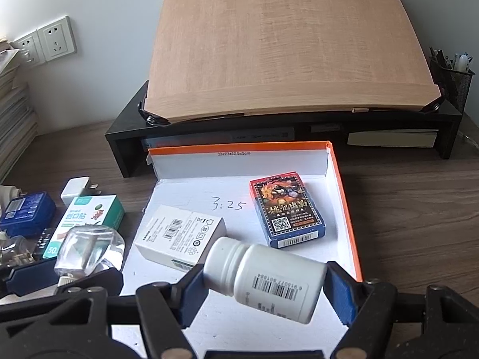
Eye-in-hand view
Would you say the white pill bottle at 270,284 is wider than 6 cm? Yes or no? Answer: No.
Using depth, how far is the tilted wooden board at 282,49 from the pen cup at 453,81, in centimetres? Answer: 32.7 cm
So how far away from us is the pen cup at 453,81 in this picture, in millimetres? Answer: That's 432 mm.
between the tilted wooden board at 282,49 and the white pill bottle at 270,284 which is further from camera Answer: The tilted wooden board, it's more distant.
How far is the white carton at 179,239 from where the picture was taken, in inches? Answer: Approximately 10.9 in.
